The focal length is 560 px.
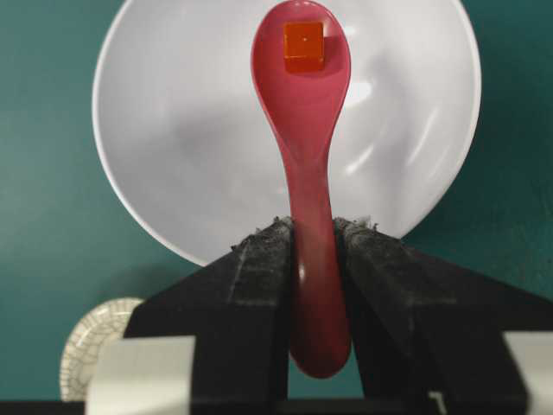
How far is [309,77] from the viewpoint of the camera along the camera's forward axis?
166 mm

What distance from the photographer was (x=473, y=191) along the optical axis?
265mm

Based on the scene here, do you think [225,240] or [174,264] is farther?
[174,264]

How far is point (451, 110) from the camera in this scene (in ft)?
0.717

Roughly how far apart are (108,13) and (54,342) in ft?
0.590

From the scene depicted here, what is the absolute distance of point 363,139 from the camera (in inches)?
10.35

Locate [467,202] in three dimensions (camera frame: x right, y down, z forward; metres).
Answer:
(0.092, -0.006, 0.265)

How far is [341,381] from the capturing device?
257 millimetres

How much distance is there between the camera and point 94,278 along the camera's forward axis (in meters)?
0.283

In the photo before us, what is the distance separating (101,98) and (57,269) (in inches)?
4.08

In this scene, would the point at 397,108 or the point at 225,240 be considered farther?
the point at 397,108

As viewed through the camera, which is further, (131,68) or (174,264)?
(174,264)

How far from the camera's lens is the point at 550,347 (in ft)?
0.246

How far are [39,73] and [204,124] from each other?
0.364ft

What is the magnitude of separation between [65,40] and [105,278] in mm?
137

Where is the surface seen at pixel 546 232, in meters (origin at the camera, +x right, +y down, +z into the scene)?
(0.126, 0.008, 0.257)

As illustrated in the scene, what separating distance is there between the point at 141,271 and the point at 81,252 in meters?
0.034

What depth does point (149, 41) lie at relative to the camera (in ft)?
0.805

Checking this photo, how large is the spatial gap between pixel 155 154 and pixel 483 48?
0.555ft

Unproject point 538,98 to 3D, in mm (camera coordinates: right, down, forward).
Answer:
(128, -56, 270)

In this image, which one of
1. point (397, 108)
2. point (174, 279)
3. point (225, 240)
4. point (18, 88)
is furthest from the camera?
point (18, 88)

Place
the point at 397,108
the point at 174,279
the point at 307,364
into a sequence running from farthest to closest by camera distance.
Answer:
the point at 174,279 > the point at 397,108 > the point at 307,364

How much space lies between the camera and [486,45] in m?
0.279
